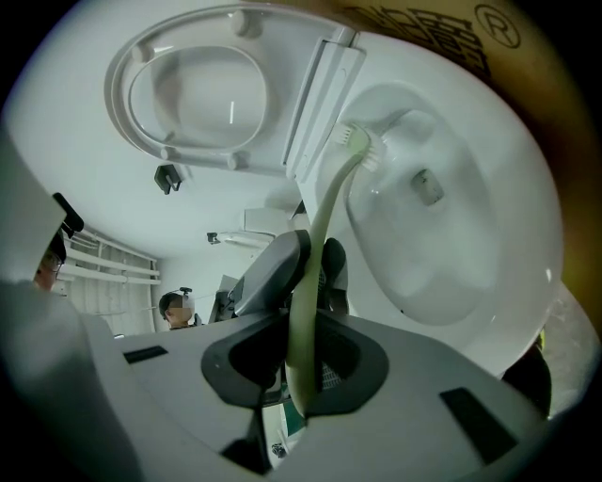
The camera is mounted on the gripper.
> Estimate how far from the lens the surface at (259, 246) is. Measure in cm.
Roughly 118.5 centimetres.
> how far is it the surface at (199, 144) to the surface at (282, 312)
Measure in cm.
Roughly 43.5 centimetres.
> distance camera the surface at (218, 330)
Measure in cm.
Roughly 6.4 centimetres.
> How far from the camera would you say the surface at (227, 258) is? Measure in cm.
Roughly 272.5 centimetres.
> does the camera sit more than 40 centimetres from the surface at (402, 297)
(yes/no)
No.
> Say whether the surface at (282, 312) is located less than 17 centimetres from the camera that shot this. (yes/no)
Yes.
